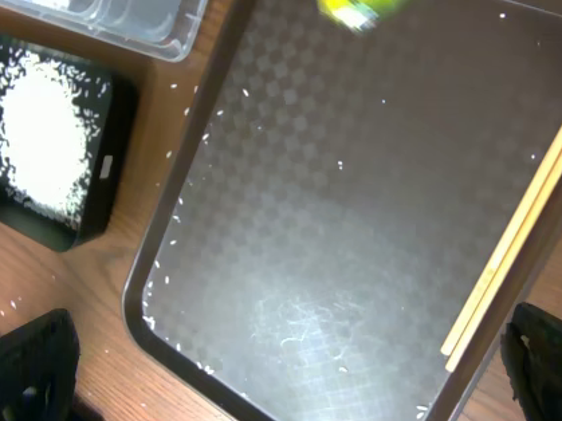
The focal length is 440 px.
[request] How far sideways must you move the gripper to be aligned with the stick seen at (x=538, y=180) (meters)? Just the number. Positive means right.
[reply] 0.176
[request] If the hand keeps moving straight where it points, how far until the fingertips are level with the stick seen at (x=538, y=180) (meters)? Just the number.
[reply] 0.205
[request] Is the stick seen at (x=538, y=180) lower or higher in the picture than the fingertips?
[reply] higher
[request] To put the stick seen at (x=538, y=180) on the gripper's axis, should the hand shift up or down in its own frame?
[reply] down
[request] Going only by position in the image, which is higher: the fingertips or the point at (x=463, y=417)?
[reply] the fingertips
